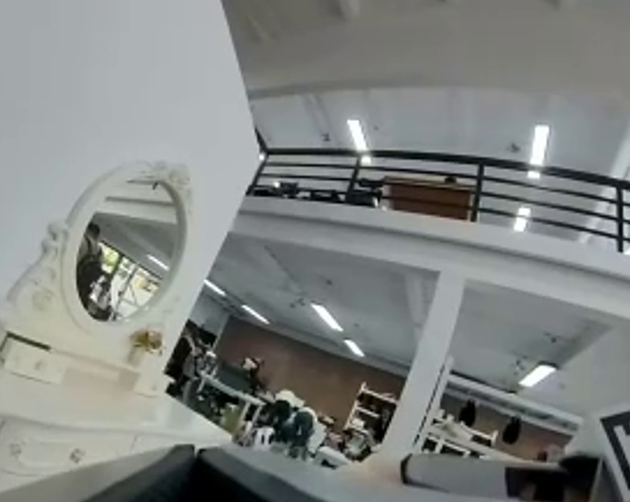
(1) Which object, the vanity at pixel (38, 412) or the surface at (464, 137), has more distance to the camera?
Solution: Of the vanity at pixel (38, 412) and the surface at (464, 137), the one farther from the camera is the surface at (464, 137).
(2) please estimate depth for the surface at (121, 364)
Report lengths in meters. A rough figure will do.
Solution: The estimated depth of the surface at (121, 364) from the camera is 1.1 m.
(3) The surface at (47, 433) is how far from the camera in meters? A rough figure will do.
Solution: Looking through the camera, the surface at (47, 433) is about 0.5 m away.
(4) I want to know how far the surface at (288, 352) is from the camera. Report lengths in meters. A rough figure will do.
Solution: Seen from the camera, the surface at (288, 352) lies at a depth of 7.7 m.
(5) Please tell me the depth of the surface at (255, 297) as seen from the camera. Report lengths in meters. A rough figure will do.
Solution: Along the camera's viewing axis, the surface at (255, 297) is 6.7 m out.
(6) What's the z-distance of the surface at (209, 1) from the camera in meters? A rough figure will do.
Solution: The z-distance from the camera to the surface at (209, 1) is 1.3 m.
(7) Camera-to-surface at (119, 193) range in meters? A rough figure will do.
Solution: The depth of the surface at (119, 193) is 1.1 m.
